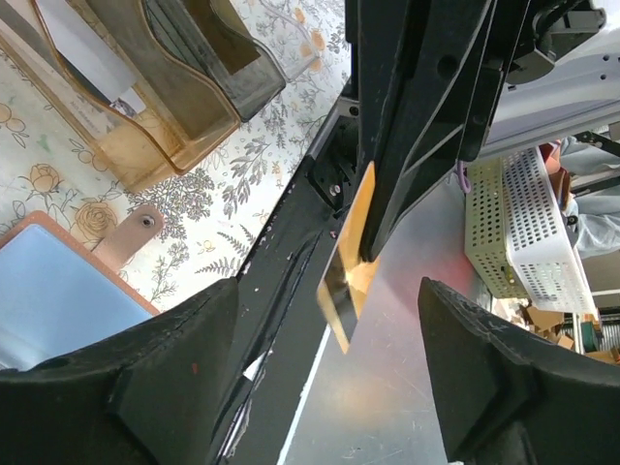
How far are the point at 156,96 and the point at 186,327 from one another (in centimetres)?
30.1

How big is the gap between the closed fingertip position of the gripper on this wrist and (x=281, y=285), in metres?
0.271

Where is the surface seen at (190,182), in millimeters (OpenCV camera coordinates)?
(-100, -42, 359)

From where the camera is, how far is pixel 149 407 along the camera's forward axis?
3.08 inches

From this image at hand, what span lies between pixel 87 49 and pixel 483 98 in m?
0.281

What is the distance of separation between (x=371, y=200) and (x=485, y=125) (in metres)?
0.073

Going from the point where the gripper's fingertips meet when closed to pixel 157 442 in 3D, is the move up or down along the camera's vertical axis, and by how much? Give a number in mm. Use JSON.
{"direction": "down", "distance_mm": 20}

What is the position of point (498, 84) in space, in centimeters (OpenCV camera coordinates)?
(8.1, -6.4, 17.5)

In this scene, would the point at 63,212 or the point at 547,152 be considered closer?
the point at 63,212

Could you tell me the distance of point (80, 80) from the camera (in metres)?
0.301

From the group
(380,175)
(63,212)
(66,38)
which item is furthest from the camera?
(66,38)

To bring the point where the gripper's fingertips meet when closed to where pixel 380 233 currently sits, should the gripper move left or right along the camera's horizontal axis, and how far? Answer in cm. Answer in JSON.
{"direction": "right", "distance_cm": 2.1}

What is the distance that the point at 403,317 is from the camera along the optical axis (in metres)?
0.581

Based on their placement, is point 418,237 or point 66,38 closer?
point 66,38

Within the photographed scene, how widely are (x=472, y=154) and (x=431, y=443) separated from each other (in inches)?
19.66

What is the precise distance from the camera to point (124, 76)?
0.329 meters

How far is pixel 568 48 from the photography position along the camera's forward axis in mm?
275

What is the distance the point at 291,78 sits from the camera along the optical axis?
50.3 cm

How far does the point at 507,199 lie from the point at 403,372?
17.84 inches

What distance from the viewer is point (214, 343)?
0.391ft

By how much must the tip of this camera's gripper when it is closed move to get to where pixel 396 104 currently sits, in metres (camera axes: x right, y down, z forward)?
(0.026, -0.070, 0.012)

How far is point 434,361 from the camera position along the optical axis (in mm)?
122

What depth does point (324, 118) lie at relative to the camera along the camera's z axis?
537 millimetres

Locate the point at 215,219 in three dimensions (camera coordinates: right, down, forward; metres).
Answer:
(-0.082, -0.011, 0.371)

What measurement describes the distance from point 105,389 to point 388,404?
49.8 cm

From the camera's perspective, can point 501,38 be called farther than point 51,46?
No

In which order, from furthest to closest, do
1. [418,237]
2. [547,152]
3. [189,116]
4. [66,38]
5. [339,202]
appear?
[547,152] → [418,237] → [339,202] → [189,116] → [66,38]
